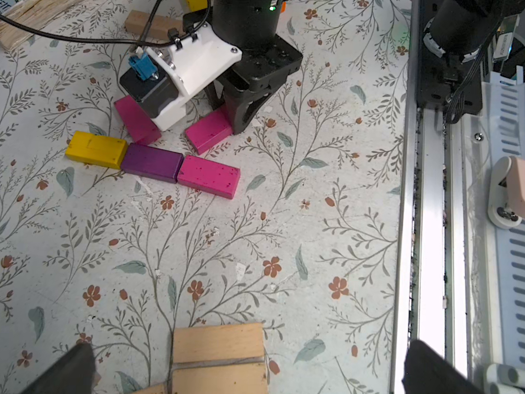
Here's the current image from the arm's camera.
From the tips of the fingers, how far forward along the approach axis is the magenta block located at column 205, row 175?
22.4 cm
Are you pointing at the magenta block located at column 205, row 175 closely enough that the miss is under 3 cm?
No
From the fingertips, how far forward (along the gripper axis) is the plain tan block located at column 235, row 340?
11.2 cm
